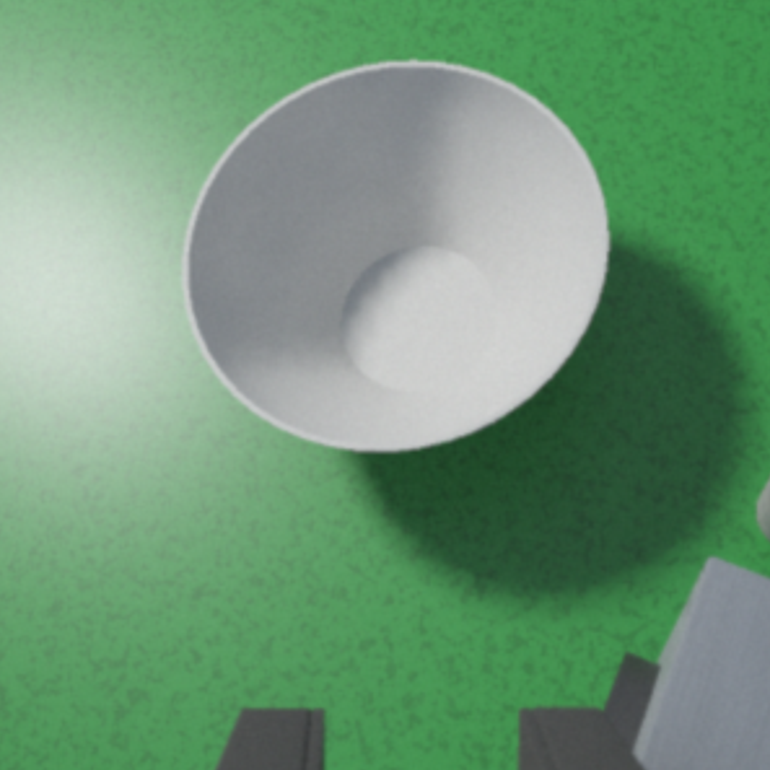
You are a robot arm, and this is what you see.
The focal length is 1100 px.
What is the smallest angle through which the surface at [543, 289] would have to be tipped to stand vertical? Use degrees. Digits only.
35
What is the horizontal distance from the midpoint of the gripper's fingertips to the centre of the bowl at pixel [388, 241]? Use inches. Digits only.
6.7
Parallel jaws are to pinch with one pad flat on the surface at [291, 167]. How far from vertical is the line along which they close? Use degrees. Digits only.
62
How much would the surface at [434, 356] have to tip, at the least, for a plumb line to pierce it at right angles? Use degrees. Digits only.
0
